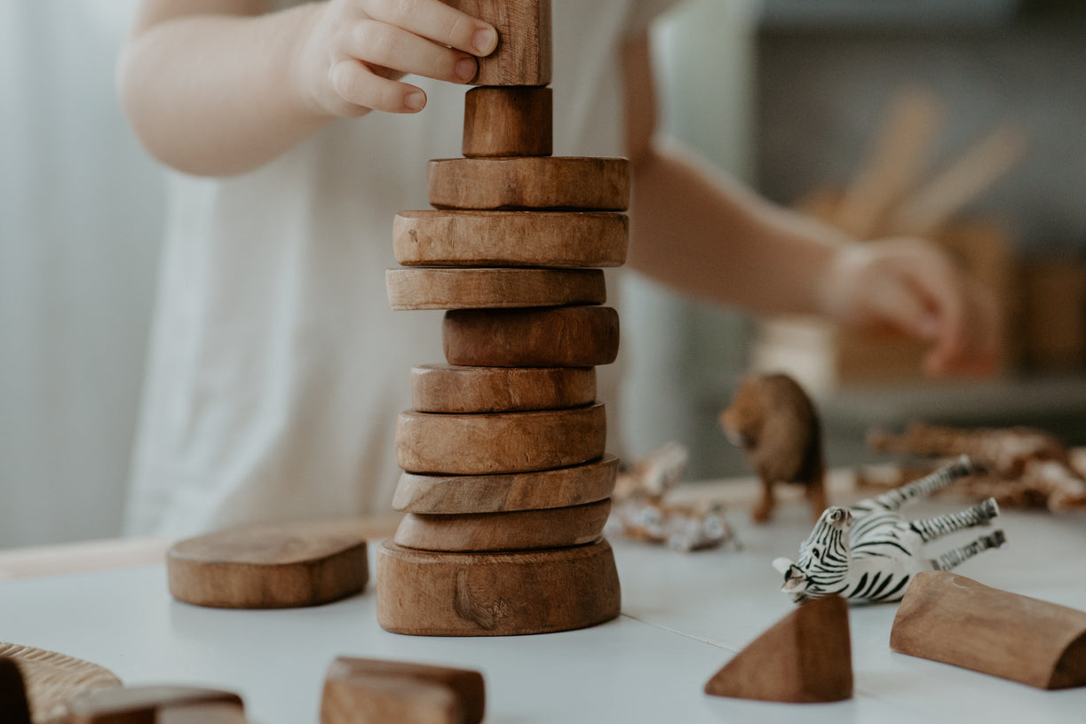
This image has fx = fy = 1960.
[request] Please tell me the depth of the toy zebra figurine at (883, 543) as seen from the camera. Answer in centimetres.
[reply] 73.9 cm
